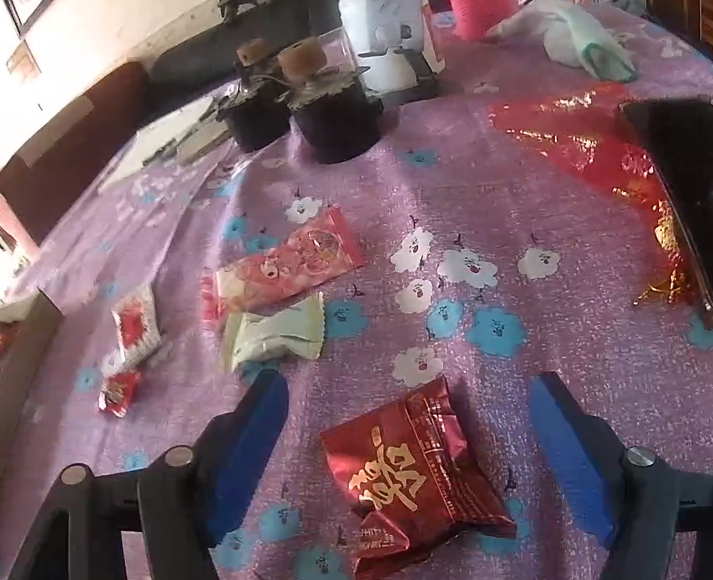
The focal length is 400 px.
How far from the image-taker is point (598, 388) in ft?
0.401

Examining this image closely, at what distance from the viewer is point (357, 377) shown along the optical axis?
166 mm

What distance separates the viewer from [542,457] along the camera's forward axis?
0.378ft

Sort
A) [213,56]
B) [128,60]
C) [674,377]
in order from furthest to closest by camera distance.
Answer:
1. [128,60]
2. [213,56]
3. [674,377]

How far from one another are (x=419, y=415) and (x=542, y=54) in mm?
335

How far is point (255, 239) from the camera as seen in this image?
10.11 inches

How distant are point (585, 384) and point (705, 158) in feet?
0.471

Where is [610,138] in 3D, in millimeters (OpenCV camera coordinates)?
(129, -78, 166)

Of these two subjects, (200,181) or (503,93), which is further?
(200,181)

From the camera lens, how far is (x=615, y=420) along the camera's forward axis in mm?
112

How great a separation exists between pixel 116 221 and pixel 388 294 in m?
0.388

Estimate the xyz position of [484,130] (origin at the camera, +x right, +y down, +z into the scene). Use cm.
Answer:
(8.1, -10.3, 23.5)

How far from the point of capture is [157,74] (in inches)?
55.62

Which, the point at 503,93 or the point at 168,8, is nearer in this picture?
the point at 503,93

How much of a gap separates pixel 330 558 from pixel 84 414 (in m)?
0.202

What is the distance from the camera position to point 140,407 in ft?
0.670

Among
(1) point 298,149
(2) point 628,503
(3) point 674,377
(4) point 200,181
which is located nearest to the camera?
(2) point 628,503

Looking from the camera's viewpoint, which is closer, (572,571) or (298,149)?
(572,571)

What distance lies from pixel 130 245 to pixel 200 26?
1.617 metres

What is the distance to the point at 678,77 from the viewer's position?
199mm

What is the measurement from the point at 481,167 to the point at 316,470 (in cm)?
18.1

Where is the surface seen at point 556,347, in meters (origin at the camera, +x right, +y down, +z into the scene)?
(0.076, 0.023, 0.139)

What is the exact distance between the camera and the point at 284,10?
1.179m
